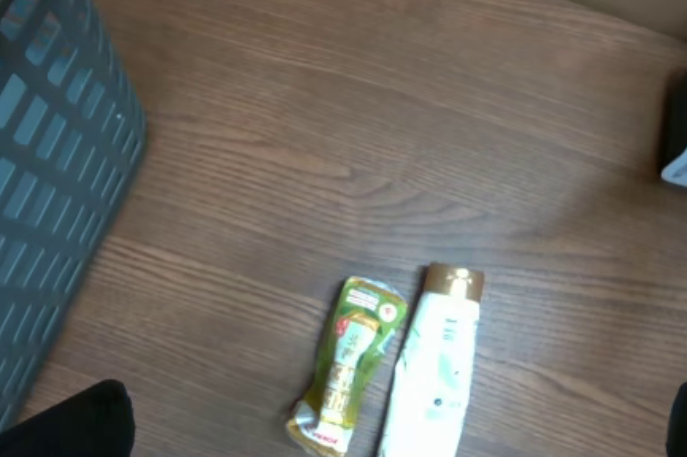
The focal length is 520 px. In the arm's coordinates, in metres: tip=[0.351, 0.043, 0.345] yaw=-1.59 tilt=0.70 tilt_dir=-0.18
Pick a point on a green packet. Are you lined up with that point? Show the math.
Green packet: at (370, 311)
Spot straight below the gripper: (335, 367)
Gap right in the picture ~ 0.025 m
Gap up in the picture ~ 0.041 m
Picture right, in the arm's axes = (cos(yaw), sin(yaw)) = (cos(-1.59), sin(-1.59)) = (-0.019, -1.000)
Picture up, in the arm's axes = (-sin(yaw), cos(yaw)) = (1.000, -0.019)
Move = gap right * picture right + gap up * picture up = 0.025 * (-0.019, -1.000) + 0.041 * (1.000, -0.019) = (0.041, -0.026) m
Goal = tip + move = (0.351, 0.043) + (0.041, -0.026) = (0.392, 0.017) m
Length of the move = sqrt(0.041**2 + (-0.026)**2) = 0.049 m
Lined up (within 0.02 m)? 0.049 >= 0.02, so no
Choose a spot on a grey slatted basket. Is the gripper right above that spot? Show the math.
Grey slatted basket: at (15, 138)
Spot straight below the gripper: (335, 367)
Gap right in the picture ~ -0.170 m
Gap up in the picture ~ 0.112 m
Picture right, in the arm's axes = (cos(yaw), sin(yaw)) = (cos(-1.59), sin(-1.59)) = (-0.019, -1.000)
Picture up, in the arm's axes = (-sin(yaw), cos(yaw)) = (1.000, -0.019)
Move = gap right * picture right + gap up * picture up = -0.170 * (-0.019, -1.000) + 0.112 * (1.000, -0.019) = (0.115, 0.168) m
Goal = tip + move = (0.351, 0.043) + (0.115, 0.168) = (0.466, 0.211) m
Length of the move = sqrt(0.115**2 + 0.168**2) = 0.204 m
Lined up (within 0.02 m)? 0.204 >= 0.02, so no
